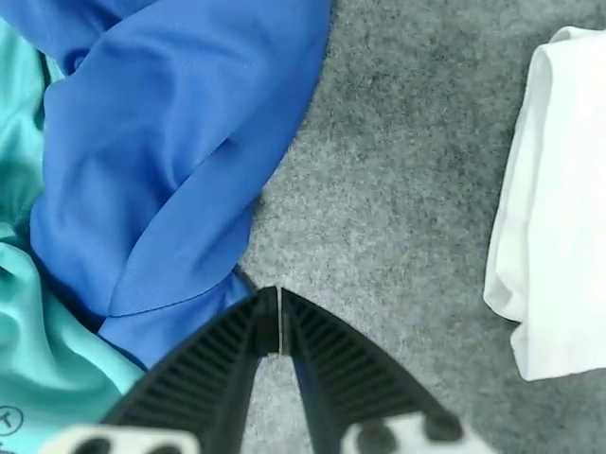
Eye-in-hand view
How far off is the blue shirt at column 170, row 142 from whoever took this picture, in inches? 7.3 in
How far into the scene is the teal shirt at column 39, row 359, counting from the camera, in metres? 0.178 m
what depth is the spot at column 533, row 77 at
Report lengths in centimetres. 19.3 cm
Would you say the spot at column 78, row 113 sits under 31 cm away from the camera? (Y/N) Y
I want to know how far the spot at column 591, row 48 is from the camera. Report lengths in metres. 0.189 m
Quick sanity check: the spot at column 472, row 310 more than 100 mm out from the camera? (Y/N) Y
